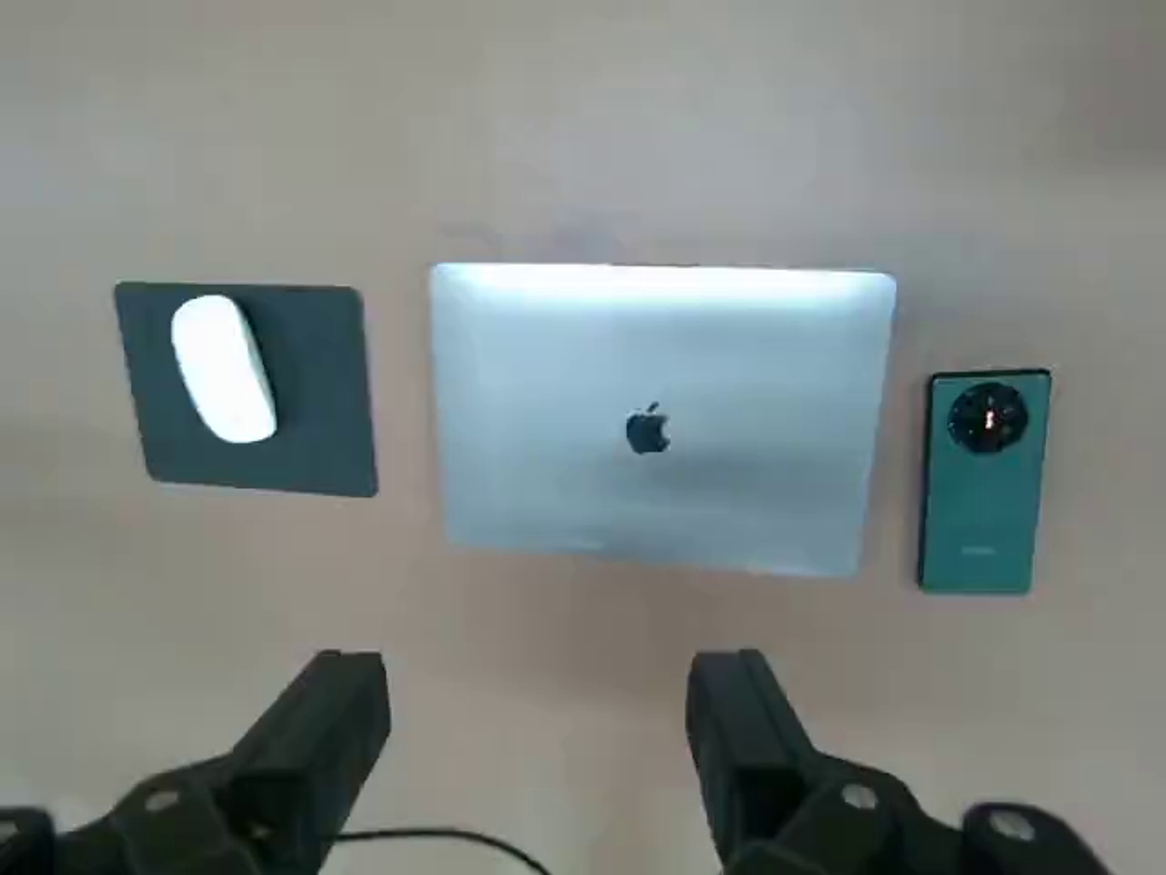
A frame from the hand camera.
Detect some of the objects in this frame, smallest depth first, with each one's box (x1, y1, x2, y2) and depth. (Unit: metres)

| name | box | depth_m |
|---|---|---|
| green smartphone | [918, 370, 1051, 594] | 0.463 |
| silver laptop | [430, 264, 896, 576] | 0.490 |
| white computer mouse | [171, 295, 277, 443] | 0.520 |
| dark gray mouse pad | [115, 283, 377, 498] | 0.529 |

